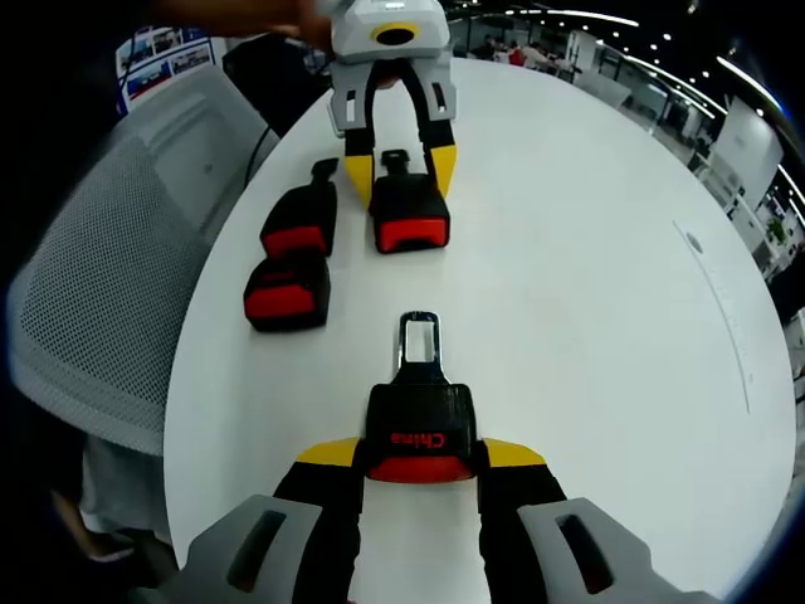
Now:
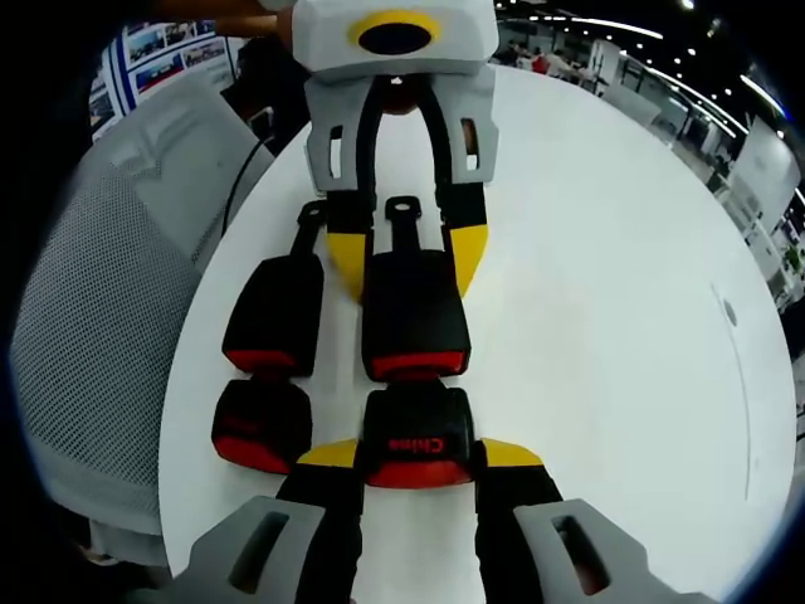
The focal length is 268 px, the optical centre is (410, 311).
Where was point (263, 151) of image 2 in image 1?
[272, 133]
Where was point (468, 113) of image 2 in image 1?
[436, 80]
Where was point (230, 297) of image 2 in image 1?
[256, 225]
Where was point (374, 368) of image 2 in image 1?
[384, 236]
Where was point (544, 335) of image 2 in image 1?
[511, 227]
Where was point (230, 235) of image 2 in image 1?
[252, 187]
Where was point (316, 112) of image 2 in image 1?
[338, 82]
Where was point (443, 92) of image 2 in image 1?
[418, 68]
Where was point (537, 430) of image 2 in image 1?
[516, 288]
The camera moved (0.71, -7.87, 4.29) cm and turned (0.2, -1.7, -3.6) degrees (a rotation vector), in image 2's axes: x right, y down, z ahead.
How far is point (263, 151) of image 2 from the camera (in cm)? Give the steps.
In image 1: (272, 133)
Lens distortion: too large to triangulate
Depth by eye ≈ 28.0 cm
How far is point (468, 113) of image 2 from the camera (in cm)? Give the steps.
In image 1: (436, 80)
Lens distortion: too large to triangulate
Depth by eye ≈ 10.4 cm
